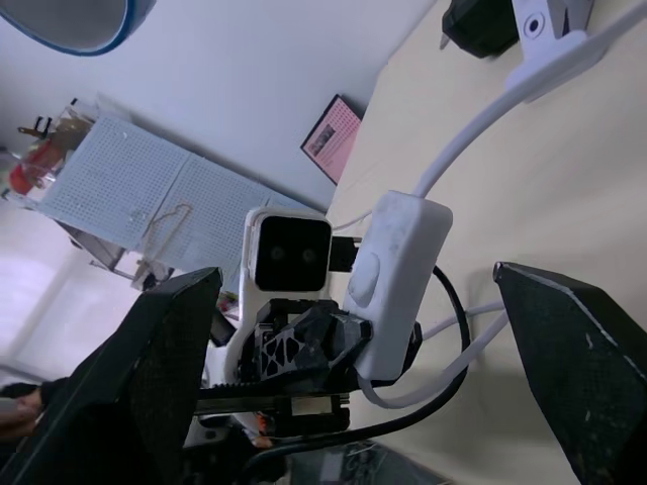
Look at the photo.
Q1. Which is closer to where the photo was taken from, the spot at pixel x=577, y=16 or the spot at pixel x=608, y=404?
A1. the spot at pixel x=608, y=404

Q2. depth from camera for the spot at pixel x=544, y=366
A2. 81 millimetres

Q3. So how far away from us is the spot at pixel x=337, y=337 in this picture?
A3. 112 millimetres

